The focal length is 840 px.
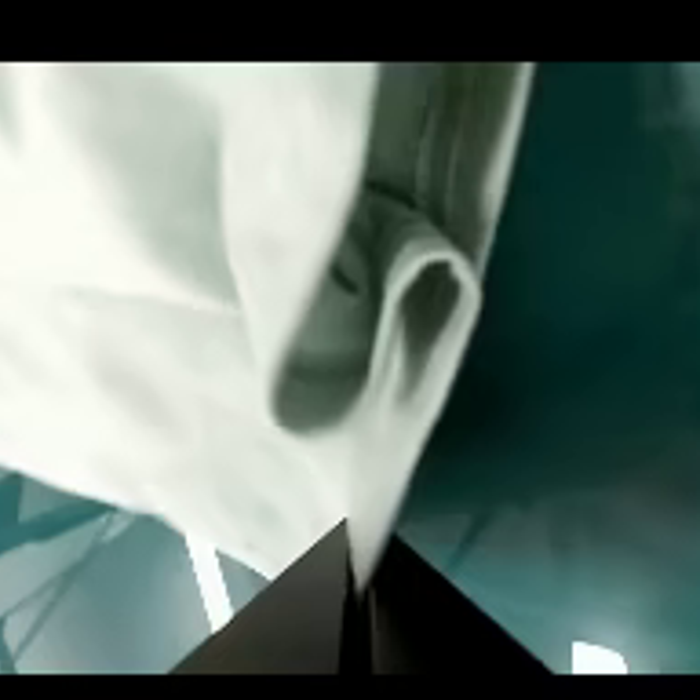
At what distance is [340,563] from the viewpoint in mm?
140

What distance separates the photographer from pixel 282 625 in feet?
0.37

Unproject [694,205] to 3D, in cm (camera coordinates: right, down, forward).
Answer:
(5.7, -2.3, 14.3)

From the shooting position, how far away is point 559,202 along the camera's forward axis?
0.503 feet

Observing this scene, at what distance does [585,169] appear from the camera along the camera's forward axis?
14.9cm

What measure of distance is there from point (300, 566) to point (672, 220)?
85 millimetres

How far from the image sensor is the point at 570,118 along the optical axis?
146mm

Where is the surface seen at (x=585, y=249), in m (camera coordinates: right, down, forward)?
(0.042, -0.018, 0.154)

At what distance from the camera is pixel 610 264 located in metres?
0.15

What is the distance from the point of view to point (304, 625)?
114mm

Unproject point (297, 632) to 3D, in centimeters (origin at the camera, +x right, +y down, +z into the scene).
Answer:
(-0.7, 3.9, 11.2)

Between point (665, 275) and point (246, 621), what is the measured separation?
0.09m

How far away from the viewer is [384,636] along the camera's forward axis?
119 mm

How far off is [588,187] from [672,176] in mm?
14

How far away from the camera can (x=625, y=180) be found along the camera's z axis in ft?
0.48
